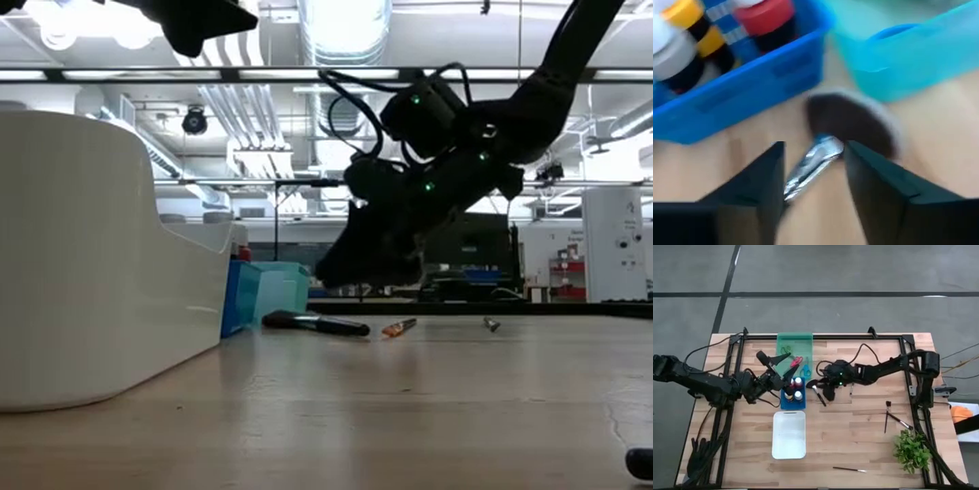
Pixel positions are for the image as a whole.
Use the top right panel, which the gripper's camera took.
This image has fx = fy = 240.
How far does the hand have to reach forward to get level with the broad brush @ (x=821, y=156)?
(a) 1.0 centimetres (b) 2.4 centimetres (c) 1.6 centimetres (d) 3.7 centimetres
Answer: (d) 3.7 centimetres
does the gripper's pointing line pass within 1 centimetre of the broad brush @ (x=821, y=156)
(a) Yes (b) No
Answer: (b) No
